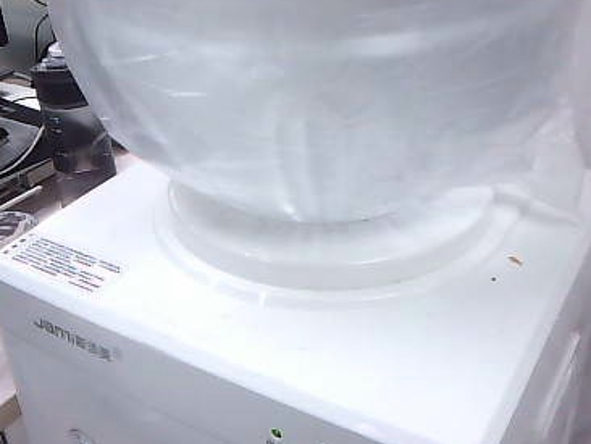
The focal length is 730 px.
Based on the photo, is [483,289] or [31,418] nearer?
[483,289]

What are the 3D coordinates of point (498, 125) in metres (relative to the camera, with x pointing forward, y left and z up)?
(0.333, -0.090, 0.043)

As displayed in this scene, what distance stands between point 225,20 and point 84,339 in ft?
0.639

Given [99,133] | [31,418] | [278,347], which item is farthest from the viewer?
[99,133]

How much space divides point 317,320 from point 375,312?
2.9 centimetres

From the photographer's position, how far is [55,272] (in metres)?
0.403

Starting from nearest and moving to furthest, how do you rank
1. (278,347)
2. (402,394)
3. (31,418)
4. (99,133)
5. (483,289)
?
1. (402,394)
2. (278,347)
3. (483,289)
4. (31,418)
5. (99,133)

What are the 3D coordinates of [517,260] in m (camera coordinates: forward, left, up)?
(0.399, -0.117, -0.020)

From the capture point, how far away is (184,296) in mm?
382

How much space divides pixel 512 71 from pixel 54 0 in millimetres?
215

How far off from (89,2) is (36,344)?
0.209 m

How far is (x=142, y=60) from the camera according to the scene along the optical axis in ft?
0.984

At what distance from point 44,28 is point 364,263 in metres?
0.943

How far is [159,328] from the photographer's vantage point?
0.362m

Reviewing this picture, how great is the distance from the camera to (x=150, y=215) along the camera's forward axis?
0.450 m

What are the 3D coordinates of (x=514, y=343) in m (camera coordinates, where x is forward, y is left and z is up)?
(0.344, -0.099, -0.055)

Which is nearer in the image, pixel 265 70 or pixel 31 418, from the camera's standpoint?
pixel 265 70

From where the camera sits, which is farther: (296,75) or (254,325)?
(254,325)

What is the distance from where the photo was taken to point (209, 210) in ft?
1.354

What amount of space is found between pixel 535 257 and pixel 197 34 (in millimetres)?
222

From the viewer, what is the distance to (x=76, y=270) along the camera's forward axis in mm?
404

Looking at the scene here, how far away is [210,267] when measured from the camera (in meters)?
0.400

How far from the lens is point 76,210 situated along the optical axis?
45.9 centimetres
